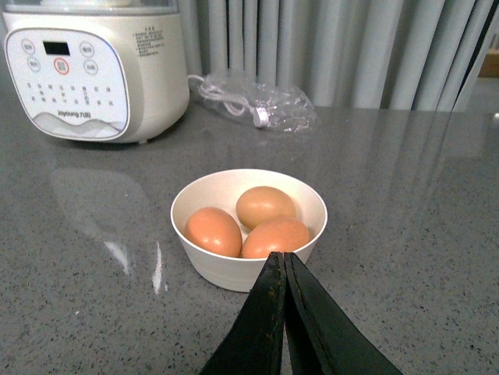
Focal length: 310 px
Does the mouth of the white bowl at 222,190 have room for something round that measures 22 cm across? no
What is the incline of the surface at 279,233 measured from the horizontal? 7°
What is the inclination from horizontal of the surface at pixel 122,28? 81°
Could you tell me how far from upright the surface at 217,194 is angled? 22°
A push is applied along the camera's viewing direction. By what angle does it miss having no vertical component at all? 31°
